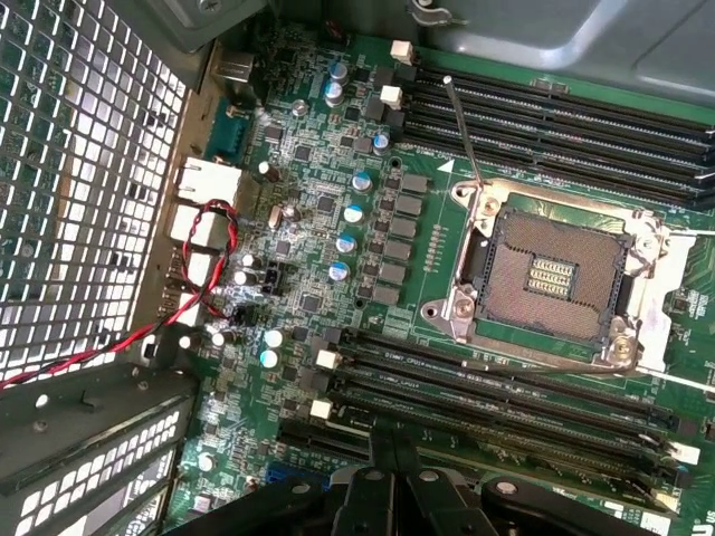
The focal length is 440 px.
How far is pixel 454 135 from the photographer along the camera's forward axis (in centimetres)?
20.0

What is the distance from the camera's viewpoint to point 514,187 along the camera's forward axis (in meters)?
0.198

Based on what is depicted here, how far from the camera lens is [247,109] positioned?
0.208 metres

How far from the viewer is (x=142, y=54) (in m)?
0.141

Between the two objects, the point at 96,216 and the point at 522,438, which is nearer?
the point at 96,216

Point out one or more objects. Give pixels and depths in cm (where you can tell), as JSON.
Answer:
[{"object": "red-and-black twisted wire", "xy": [232, 233]}, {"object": "open socket", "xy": [554, 274], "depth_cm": 19.6}, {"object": "perforated metal wall", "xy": [79, 145], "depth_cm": 12.4}]

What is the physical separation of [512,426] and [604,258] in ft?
0.277

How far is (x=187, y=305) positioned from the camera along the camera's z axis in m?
0.183

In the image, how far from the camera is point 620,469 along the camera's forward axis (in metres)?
0.186

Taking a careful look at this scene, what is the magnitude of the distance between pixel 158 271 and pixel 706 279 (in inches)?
9.31

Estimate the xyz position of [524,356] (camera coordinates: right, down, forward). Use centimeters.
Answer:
(7.4, 3.7, 19.4)

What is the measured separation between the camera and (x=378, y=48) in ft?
0.676

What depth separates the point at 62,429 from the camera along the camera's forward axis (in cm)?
13.0

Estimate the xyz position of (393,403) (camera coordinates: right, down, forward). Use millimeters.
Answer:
(17, 59, 197)

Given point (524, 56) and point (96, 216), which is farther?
point (524, 56)

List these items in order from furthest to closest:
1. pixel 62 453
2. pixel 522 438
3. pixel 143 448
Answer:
pixel 522 438 → pixel 143 448 → pixel 62 453

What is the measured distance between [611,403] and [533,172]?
0.351 ft

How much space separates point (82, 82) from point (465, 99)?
15.1 cm
